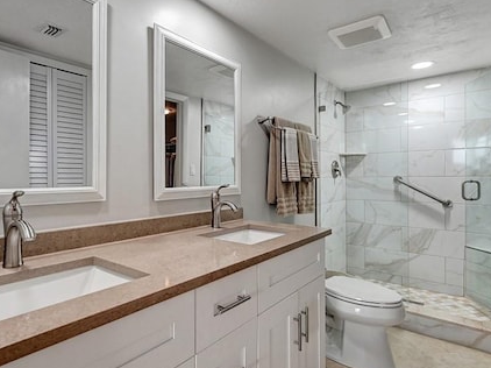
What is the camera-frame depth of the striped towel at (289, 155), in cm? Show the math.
Edges: (291, 128), (291, 182)
True size across the line of sight ≈ 37.4 cm
Size in pixels = 182 − 128 = 54 px
Focal length ≈ 320 px
Distance = focal length × true size ÷ size in pixels = 320 × 37.4 ÷ 54 = 221.6 cm
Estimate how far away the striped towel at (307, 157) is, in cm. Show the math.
Edges: (306, 131), (309, 178)
True size across the line of sight ≈ 35.1 cm
Size in pixels = √((309 − 306)² + (178 − 131)²) = 47 px
Distance = focal length × true size ÷ size in pixels = 320 × 35.1 ÷ 47 = 239.0 cm
